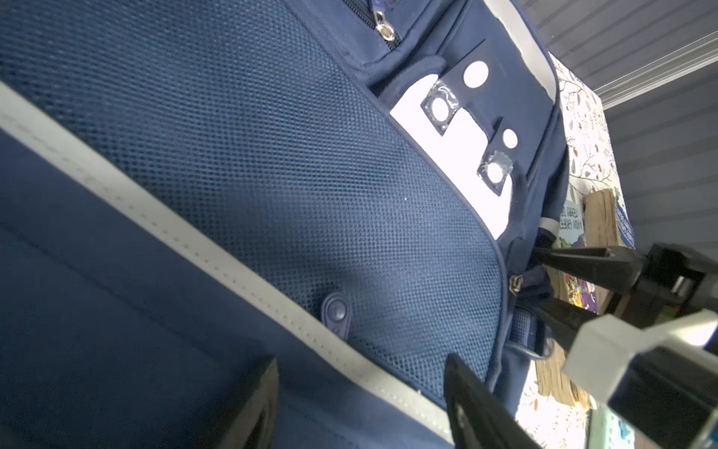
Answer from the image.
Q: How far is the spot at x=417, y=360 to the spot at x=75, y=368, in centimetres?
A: The distance separating the spot at x=417, y=360 and the spot at x=75, y=368 is roughly 11.6 cm.
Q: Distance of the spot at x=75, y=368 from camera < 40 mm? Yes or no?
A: no
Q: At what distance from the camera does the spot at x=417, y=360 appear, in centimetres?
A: Measured from the camera, the spot at x=417, y=360 is 11.5 cm away.
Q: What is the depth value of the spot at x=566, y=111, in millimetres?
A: Looking through the camera, the spot at x=566, y=111 is about 433 mm away.
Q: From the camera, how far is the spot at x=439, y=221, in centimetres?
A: From the viewpoint of this photo, the spot at x=439, y=221 is 13.6 cm away.
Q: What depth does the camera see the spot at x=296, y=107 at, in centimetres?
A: Along the camera's viewing axis, the spot at x=296, y=107 is 11.0 cm out.
